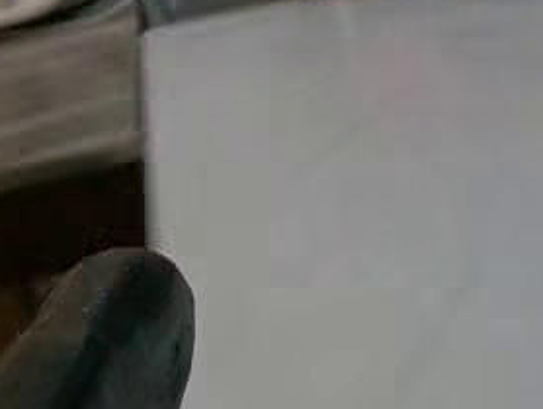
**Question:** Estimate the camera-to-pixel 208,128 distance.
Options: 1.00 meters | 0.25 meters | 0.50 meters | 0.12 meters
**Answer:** 0.50 meters

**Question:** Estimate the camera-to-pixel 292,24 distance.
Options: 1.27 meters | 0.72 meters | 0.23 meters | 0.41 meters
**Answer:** 0.72 meters

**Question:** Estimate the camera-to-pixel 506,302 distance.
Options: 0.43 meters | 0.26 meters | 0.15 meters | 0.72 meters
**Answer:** 0.26 meters

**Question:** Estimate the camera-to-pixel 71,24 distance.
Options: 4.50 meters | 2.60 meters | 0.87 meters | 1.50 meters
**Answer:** 0.87 meters

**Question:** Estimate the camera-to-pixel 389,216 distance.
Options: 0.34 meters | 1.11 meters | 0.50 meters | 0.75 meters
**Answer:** 0.34 meters

